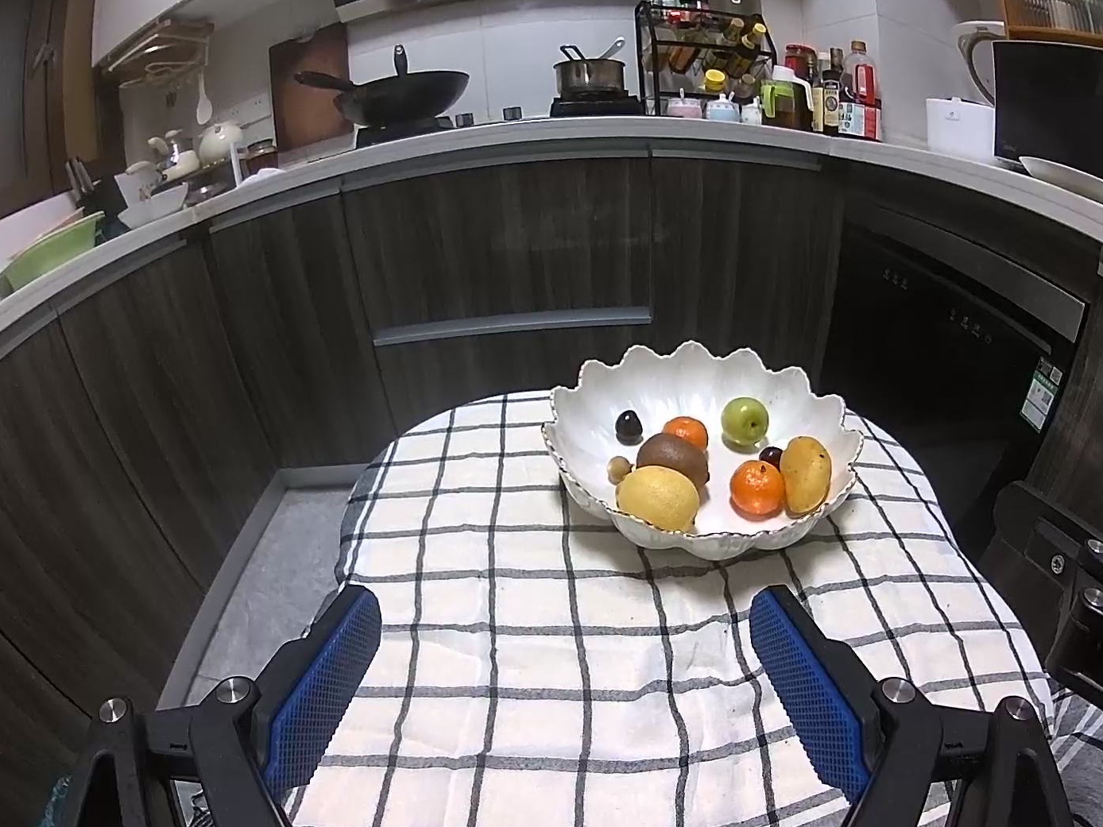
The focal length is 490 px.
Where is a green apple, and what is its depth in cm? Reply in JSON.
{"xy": [745, 419], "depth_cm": 45.0}
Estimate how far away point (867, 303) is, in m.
0.77
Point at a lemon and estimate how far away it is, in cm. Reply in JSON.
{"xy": [657, 498], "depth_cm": 35.0}
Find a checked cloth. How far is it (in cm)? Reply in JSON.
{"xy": [570, 668], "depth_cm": 30.5}
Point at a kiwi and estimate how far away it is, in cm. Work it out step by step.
Location: (673, 455)
Edge pixels: (641, 446), (707, 468)
Size in pixels = sqrt((707 - 641)^2 + (468 - 446)^2) = 70 px
Physical size: about 5.9 cm
Distance from the camera = focal length * physical size / size in pixels = 490 * 5.9 / 70 = 41.3 cm
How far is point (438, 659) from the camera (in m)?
0.31
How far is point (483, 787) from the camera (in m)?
0.23
